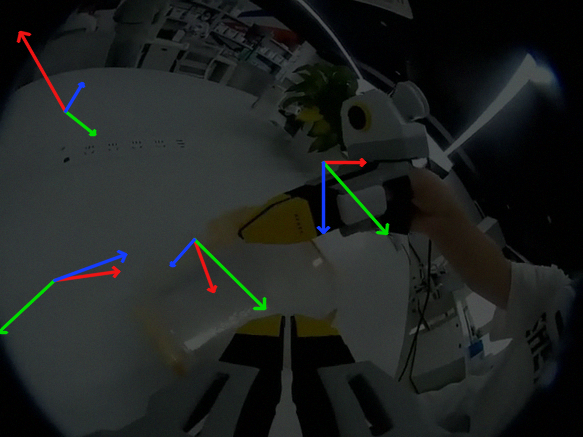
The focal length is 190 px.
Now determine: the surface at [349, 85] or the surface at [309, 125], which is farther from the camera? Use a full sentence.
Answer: Between the surface at [349, 85] and the surface at [309, 125], the greater distance from the camera belongs to the surface at [309, 125].
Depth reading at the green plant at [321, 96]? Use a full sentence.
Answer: The green plant at [321, 96] sits 396 mm from the camera.
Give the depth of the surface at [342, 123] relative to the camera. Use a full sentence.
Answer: The surface at [342, 123] is at a depth of 160 mm.
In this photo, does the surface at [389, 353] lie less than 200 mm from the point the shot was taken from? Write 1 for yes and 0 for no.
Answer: 0
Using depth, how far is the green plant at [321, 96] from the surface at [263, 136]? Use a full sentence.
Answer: The green plant at [321, 96] and the surface at [263, 136] are 223 mm apart.
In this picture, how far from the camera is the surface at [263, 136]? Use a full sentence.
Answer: The surface at [263, 136] appears at a camera distance of 547 mm.
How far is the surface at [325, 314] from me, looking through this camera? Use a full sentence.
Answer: The surface at [325, 314] appears at a camera distance of 261 mm.
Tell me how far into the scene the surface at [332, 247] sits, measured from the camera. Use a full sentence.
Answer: The camera is separated from the surface at [332, 247] by 390 mm.
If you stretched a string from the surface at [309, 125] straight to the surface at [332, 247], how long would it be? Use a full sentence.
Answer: Going straight from the surface at [309, 125] to the surface at [332, 247] covers 336 mm.
